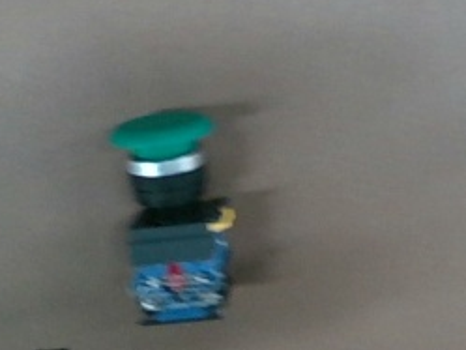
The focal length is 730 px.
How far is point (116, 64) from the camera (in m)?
0.292
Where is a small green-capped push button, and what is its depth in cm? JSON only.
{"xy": [161, 135], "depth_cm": 26.6}
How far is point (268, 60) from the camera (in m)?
0.293
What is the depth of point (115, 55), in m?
0.292
